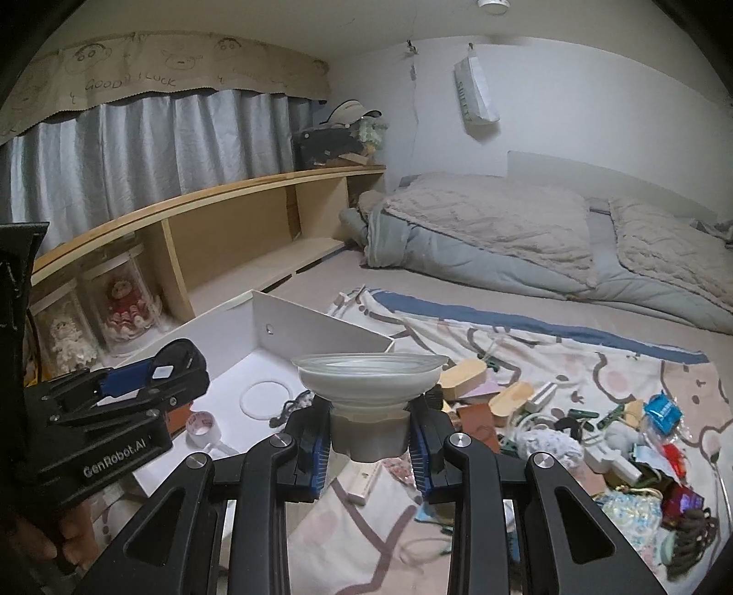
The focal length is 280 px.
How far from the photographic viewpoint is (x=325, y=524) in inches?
8.98

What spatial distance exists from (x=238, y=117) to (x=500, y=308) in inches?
42.11

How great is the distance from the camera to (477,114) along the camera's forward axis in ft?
2.599

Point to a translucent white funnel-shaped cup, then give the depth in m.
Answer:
(369, 371), 0.082 m

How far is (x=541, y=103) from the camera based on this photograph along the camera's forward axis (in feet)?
2.357

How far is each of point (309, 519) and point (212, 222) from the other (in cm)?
84.0

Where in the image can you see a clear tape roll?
[201, 423]

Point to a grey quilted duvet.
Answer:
(504,229)

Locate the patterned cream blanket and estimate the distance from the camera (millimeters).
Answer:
(572, 362), 393 millimeters

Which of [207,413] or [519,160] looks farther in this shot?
[519,160]

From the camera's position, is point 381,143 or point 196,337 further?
point 381,143

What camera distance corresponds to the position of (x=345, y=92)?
41.57 inches

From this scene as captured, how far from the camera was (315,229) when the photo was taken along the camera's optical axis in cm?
110.1

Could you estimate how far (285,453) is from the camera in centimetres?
7.2

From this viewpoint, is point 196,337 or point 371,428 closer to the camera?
point 371,428

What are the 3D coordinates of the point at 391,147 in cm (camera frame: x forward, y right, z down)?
(111.8, 9.7, -75.8)

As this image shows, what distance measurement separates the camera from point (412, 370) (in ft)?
0.275

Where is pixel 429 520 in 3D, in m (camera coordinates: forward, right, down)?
(0.224, 0.060, 0.206)

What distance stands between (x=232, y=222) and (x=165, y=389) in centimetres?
85.8

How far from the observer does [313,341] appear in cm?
40.7

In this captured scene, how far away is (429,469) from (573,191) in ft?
3.983
